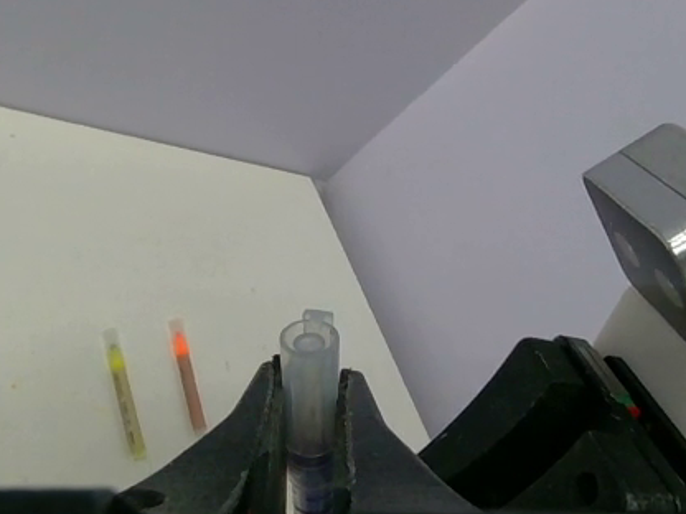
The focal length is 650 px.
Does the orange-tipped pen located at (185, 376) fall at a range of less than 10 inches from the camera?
No

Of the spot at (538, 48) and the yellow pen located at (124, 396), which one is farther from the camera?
The spot at (538, 48) is the more distant one.

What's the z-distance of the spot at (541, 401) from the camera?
Maybe 6.1 inches.

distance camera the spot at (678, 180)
I'd say 5.3 inches.

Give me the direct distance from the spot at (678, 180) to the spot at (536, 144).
28.4 inches

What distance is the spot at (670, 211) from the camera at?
It's roughly 5.1 inches from the lens.

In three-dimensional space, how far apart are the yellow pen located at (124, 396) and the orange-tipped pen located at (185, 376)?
That's roughly 2.8 inches.

